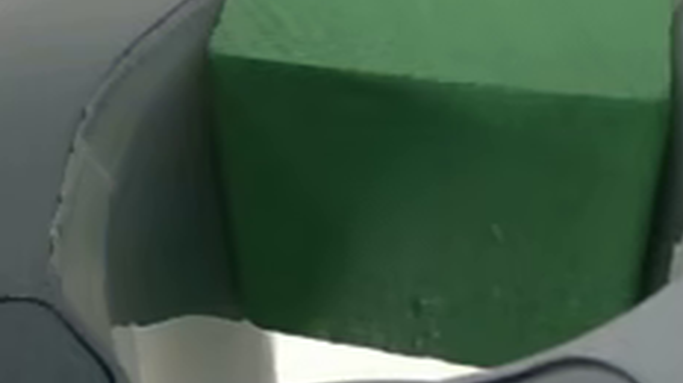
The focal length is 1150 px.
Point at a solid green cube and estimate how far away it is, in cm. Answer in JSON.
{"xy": [443, 98], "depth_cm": 9.6}
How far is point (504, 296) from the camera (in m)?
0.11
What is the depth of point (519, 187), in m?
0.10
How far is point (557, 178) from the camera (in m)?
0.10
